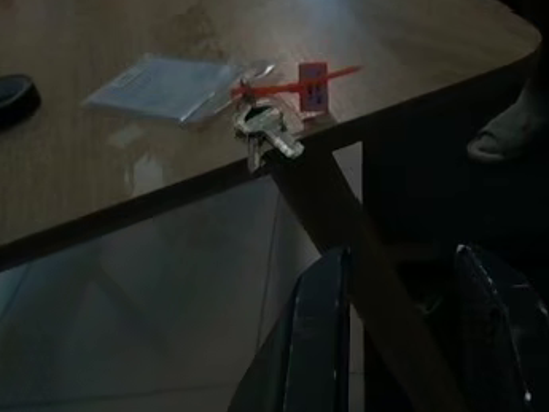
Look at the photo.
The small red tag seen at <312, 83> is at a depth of 36.1 centimetres.
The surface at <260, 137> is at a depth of 32.7 centimetres.
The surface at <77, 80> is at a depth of 43.6 centimetres.
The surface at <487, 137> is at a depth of 114.6 centimetres.
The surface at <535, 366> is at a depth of 7.0 centimetres.
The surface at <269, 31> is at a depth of 42.3 centimetres.
